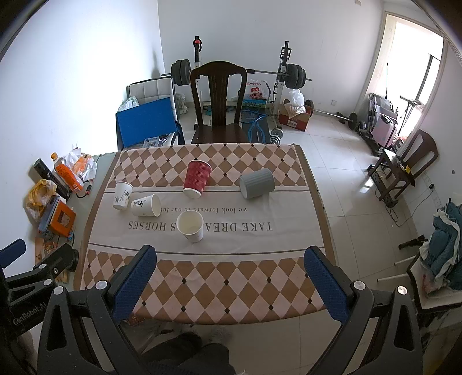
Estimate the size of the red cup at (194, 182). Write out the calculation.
True span ≈ 13.0 cm
Endpoints: (189, 197), (202, 161)
Span in the image = √((202 − 189)² + (197 − 161)²) = 38 px
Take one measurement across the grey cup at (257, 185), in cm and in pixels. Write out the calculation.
True span ≈ 7.9 cm
Endpoints: (253, 172), (260, 195)
Span in the image = √((260 − 253)² + (195 − 172)²) = 24 px
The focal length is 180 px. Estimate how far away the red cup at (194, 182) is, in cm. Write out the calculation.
Depth = focal length × true span / span in the image = 180 × 13.0 / 38 = 61.6 cm
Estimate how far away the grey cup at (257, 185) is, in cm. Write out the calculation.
Depth = focal length × true span / span in the image = 180 × 7.9 / 24 = 59.2 cm
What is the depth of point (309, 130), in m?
2.077
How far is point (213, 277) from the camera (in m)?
0.465
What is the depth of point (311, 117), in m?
2.303
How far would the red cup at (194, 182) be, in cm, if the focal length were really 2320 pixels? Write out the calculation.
Depth = focal length × true span / span in the image = 2320 × 13.0 / 38 = 793.7 cm
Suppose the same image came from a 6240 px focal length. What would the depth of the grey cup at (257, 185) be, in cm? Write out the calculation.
Depth = focal length × true span / span in the image = 6240 × 7.9 / 24 = 2054.0 cm
